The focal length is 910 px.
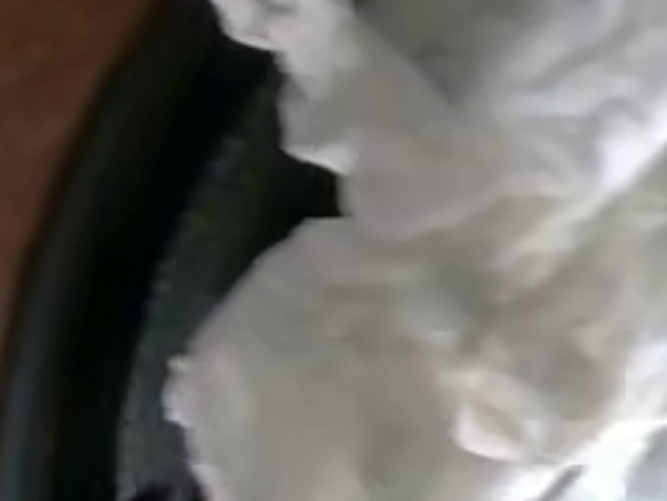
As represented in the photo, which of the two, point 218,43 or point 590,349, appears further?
point 218,43

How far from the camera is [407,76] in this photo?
0.117 metres

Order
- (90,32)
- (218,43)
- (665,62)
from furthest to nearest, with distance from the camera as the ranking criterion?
(90,32), (218,43), (665,62)

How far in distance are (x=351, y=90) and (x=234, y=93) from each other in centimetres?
3.3

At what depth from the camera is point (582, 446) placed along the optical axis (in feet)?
0.365

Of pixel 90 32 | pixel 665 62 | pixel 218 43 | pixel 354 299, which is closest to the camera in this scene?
pixel 665 62

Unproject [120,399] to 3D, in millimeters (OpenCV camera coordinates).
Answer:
(-39, 28, 176)

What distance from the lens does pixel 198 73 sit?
0.472 feet

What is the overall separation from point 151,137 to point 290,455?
5.9 centimetres

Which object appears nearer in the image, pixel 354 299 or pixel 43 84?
pixel 354 299

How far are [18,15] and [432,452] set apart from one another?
108mm

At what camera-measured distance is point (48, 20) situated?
0.164 metres

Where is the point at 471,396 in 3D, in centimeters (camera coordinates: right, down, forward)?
(1.7, 1.8, 11.1)

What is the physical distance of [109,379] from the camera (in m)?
0.174

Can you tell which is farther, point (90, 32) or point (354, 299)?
point (90, 32)

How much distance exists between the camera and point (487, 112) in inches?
3.64

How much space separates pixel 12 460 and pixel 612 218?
0.399 feet

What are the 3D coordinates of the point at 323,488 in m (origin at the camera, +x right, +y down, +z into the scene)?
(-0.001, 0.029, 0.114)

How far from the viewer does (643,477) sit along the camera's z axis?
0.123 m

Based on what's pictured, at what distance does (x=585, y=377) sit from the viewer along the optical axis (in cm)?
10.7

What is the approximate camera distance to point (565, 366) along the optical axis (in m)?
0.108
